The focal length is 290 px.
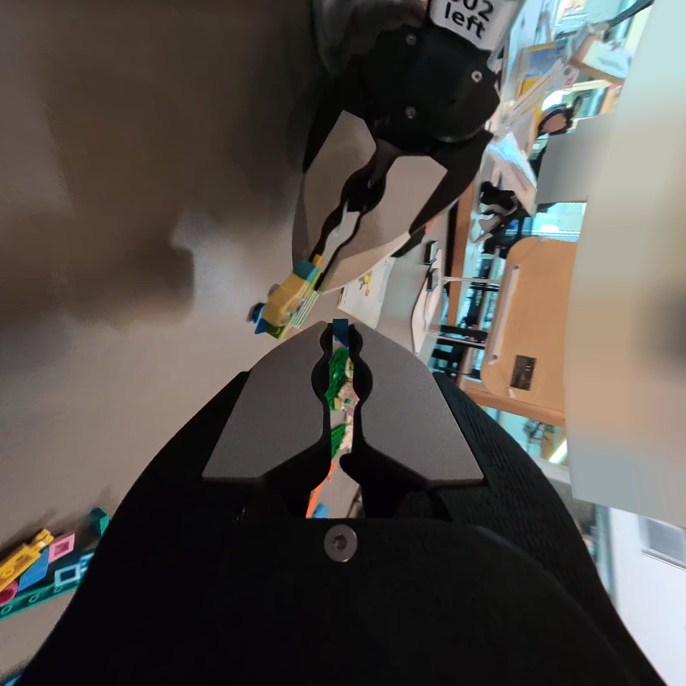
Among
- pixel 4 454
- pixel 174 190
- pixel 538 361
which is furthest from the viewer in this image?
pixel 538 361

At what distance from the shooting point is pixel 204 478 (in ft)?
0.210

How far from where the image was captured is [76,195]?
0.349ft

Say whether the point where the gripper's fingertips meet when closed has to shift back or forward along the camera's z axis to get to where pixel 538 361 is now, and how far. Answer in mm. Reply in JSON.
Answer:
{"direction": "forward", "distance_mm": 447}

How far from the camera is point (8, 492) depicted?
0.353ft

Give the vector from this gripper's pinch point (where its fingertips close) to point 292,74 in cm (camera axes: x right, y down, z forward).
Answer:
(-3.2, -16.3, 3.9)

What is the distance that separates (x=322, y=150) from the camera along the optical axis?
14.8cm

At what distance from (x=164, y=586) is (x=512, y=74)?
1211mm

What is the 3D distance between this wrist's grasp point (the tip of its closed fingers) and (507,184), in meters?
1.064

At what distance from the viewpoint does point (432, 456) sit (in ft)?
0.226

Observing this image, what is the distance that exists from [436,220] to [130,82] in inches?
22.61

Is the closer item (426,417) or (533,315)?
(426,417)

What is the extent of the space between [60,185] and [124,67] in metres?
0.053

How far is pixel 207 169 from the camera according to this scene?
148 millimetres

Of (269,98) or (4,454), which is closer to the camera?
(4,454)

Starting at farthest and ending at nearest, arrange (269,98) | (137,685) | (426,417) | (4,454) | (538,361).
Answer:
(538,361) → (269,98) → (4,454) → (426,417) → (137,685)

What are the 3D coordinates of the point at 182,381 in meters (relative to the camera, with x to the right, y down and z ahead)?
(-0.090, 0.022, 0.162)

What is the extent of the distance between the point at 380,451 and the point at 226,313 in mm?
143

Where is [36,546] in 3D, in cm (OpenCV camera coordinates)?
(-12.1, 8.0, 11.3)

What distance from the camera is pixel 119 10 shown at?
0.346 feet

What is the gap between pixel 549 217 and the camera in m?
3.828

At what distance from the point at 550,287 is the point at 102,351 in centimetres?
71.2

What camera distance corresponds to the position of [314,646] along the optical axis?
0.039 meters

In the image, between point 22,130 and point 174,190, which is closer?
point 22,130

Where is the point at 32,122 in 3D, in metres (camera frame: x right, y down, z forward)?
(-0.101, -0.072, 0.093)

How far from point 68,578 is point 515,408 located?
3.193 m

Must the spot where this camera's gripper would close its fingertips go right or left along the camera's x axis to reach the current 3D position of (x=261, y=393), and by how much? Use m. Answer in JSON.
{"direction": "left", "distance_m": 0.024}
